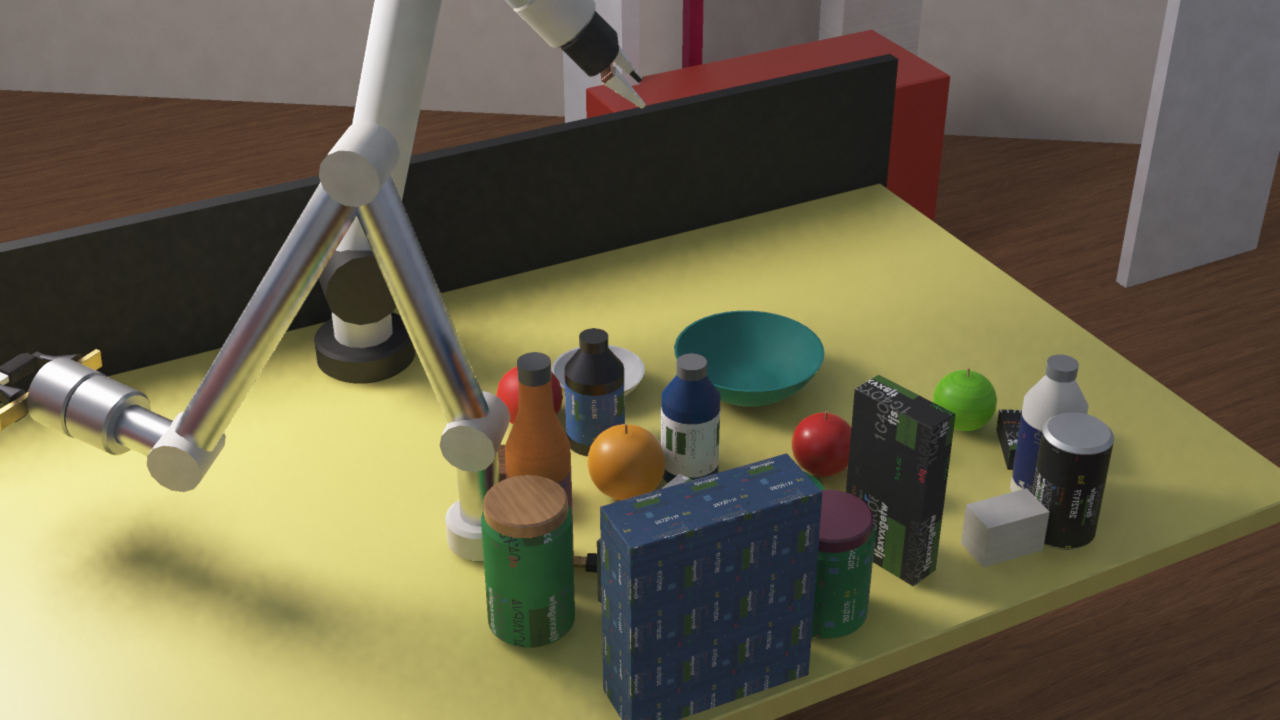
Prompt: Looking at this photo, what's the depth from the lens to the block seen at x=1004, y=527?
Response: 152cm

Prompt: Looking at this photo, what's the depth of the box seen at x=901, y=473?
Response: 147cm

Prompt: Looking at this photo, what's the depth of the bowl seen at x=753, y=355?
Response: 183cm

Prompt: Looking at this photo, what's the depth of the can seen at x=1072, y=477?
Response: 151cm

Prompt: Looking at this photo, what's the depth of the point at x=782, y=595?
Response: 135cm

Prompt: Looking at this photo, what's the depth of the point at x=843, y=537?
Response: 139cm

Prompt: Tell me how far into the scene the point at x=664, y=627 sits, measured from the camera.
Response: 131cm

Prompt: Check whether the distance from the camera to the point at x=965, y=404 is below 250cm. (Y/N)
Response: Y

